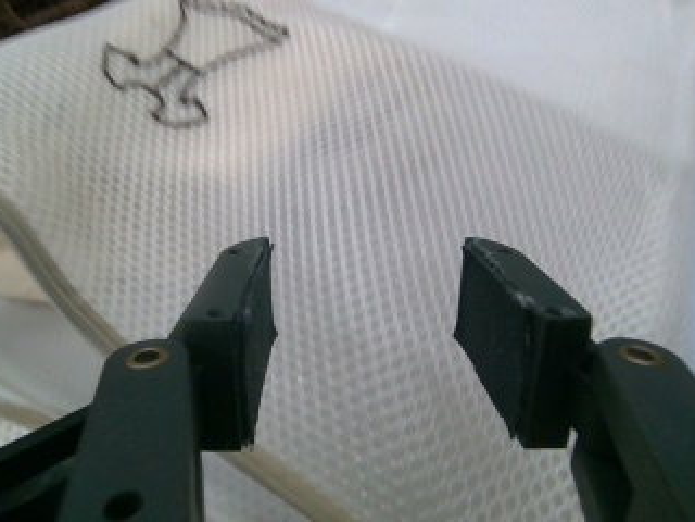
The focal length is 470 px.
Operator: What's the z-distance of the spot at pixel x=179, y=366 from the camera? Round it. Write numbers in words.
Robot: Seven centimetres
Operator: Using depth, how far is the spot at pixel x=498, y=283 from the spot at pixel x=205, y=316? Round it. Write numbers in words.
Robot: Five centimetres
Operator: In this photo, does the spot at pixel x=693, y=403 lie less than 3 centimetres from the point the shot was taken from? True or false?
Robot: False
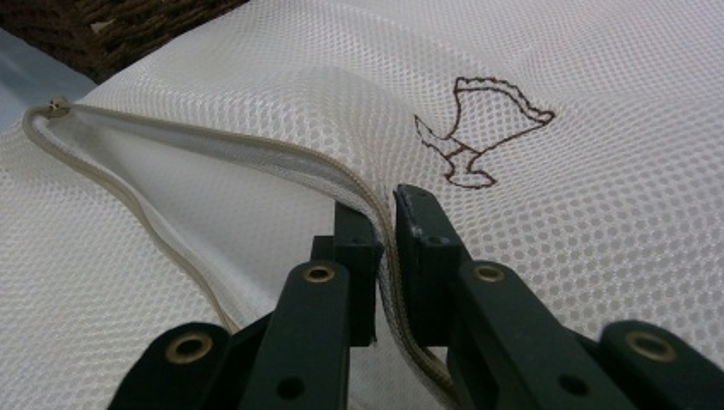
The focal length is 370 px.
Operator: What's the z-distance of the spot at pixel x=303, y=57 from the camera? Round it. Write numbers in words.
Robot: Twenty-two centimetres
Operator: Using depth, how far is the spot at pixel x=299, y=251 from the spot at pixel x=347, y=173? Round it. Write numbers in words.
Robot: Four centimetres
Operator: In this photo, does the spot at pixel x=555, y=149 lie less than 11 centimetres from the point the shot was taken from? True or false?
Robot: False
